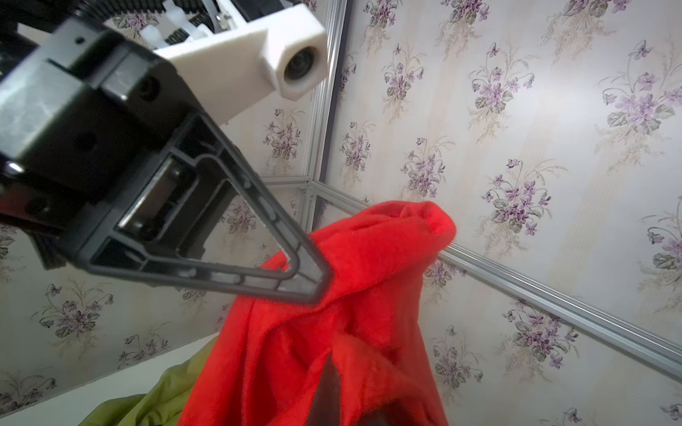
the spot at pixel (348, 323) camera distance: 0.115 m
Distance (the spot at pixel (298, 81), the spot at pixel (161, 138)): 0.075 m
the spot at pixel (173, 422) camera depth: 0.470 m
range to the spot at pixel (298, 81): 0.146 m
